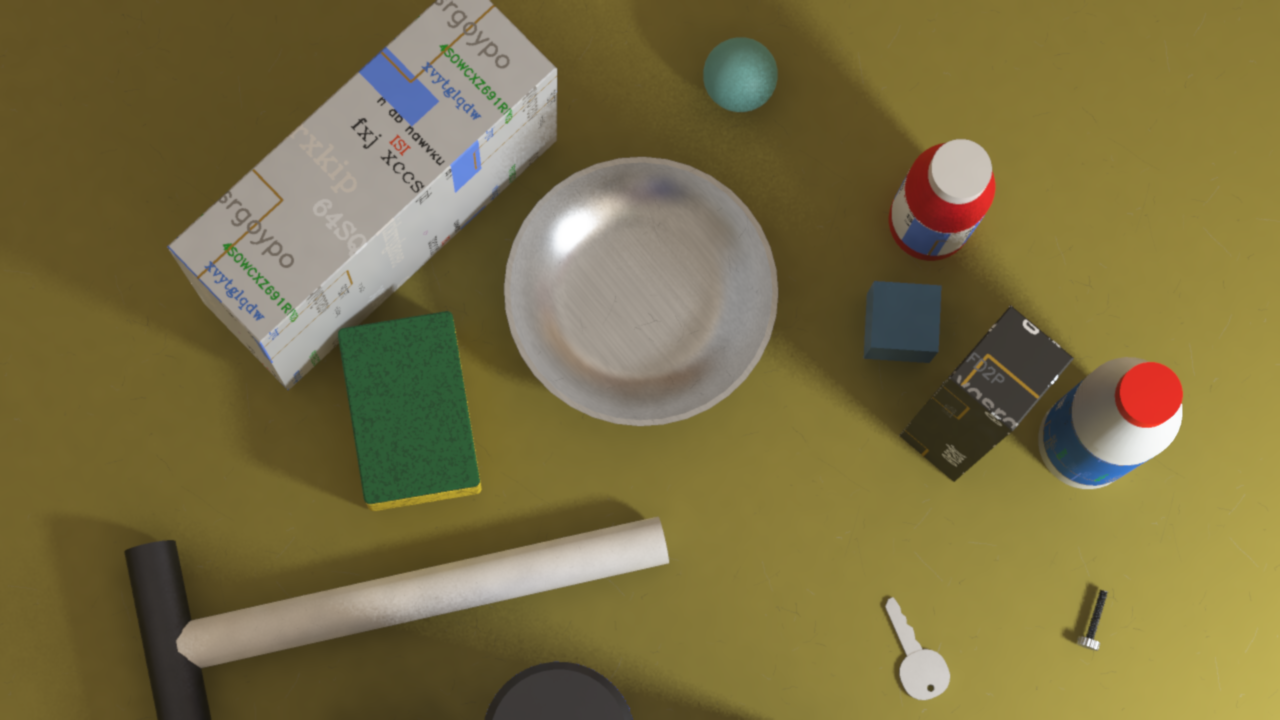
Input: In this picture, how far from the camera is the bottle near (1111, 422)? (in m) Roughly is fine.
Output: ~1.4 m
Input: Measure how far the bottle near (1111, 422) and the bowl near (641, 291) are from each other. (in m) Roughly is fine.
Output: ~0.3 m
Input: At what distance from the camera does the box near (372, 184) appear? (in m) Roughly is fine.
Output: ~1.4 m
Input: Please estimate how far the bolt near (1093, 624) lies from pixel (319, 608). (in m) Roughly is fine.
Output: ~0.4 m
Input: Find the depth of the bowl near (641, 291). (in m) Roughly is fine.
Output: ~1.5 m
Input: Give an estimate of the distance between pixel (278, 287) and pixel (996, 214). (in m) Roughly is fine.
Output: ~0.4 m
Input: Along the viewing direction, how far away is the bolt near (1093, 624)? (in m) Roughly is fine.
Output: ~1.5 m
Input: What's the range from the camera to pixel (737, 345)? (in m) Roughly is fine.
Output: ~1.5 m
